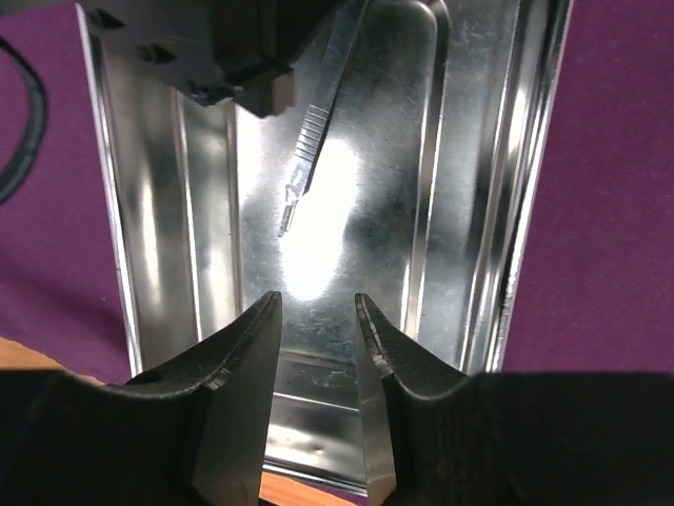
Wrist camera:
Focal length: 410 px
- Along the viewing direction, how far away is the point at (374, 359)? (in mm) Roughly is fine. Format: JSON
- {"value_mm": 87}
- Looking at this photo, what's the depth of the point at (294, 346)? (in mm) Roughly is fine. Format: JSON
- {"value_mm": 218}
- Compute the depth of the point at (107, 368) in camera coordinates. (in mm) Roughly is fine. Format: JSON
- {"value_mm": 250}
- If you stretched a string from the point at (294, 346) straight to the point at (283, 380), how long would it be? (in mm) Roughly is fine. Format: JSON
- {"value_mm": 24}
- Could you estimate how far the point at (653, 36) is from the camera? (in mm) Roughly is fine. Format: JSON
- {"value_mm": 139}
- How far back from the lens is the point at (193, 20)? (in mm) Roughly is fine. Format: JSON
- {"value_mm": 69}
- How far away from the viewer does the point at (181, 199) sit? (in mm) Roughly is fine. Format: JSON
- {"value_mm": 206}
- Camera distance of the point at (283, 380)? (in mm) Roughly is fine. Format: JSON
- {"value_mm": 227}
